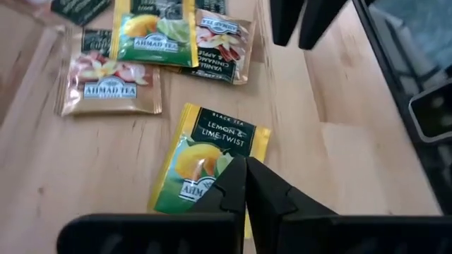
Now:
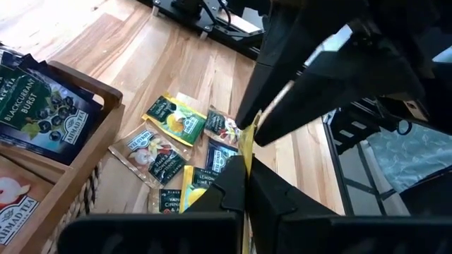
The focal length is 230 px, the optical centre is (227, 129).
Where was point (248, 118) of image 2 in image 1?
moved
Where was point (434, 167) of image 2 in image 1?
out of view
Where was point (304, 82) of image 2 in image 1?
moved
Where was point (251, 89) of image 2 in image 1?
moved
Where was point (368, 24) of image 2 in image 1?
out of view
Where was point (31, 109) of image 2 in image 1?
out of view
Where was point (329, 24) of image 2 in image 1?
moved
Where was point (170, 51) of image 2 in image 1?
out of view
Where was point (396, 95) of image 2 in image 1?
moved
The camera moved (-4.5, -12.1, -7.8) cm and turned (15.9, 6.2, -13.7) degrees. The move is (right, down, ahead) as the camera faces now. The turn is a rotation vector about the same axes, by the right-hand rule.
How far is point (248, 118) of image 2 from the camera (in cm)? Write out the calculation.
Match in image 1: it moved, so can't triangulate
Depth by eye ≈ 11.4 cm
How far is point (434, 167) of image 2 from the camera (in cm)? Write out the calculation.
Match in image 1: out of view, so can't triangulate
Depth by eye ≈ 174.2 cm
